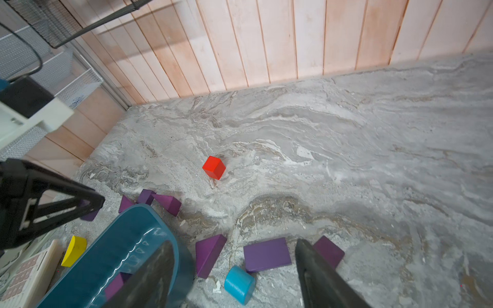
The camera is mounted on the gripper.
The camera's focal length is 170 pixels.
<question>the 3d offset from hand to the purple brick near (266, 254) in hand frame
A rough figure will do.</question>
<answer>Approximately 39mm to the right, 132mm down and 87mm forward.</answer>
<question>Please tell me the depth of the yellow half-round block as seen from the camera. A rough figure will do.</question>
<answer>The yellow half-round block sits about 353mm away.</answer>
<question>How much further along its pointing direction must the tool tip go to reach the level of the marble near (357, 157)? A rough figure will do.</question>
<answer>I'd say 186mm.</answer>
<question>Which side would I find the yellow half-round block on relative to my fingers, left or right?</question>
<answer>The answer is left.</answer>
<question>What is the lateral distance, with direction, from the gripper tips to the marble near (357, 157)? A rough figure will do.</question>
<answer>Should be 195mm to the right.</answer>
